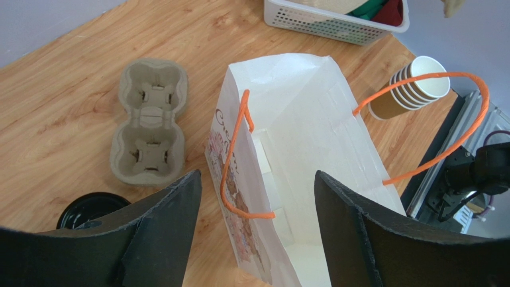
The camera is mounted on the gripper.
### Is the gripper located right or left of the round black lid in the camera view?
Right

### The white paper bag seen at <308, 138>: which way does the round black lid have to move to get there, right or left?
Right

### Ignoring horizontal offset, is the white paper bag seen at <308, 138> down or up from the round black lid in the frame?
Up

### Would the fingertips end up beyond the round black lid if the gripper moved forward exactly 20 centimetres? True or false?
True

